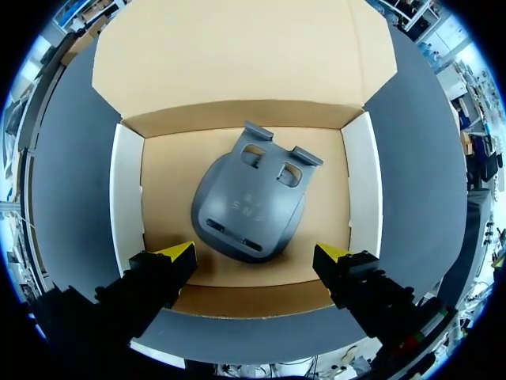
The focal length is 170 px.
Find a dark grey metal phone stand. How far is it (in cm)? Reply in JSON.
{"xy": [248, 199], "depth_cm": 11.0}
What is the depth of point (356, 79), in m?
0.08
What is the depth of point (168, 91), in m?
0.09
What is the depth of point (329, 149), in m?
0.13
